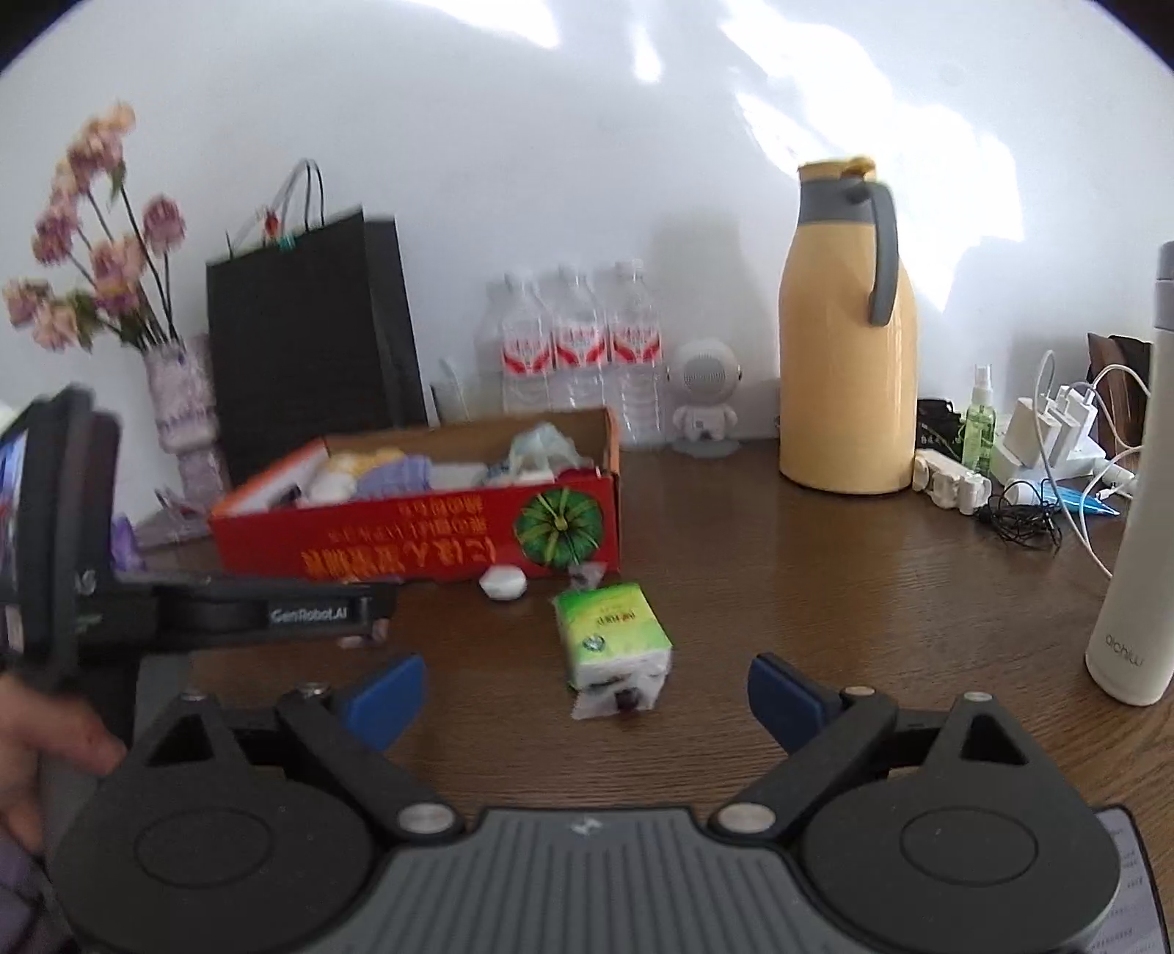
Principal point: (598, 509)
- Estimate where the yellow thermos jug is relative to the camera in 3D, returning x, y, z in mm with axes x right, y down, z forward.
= (223, -167, 413)
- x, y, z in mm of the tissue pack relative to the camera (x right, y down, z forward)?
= (13, 53, 272)
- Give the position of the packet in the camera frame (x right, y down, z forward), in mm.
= (15, 80, 250)
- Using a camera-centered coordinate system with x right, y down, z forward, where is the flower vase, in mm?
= (-539, -153, 558)
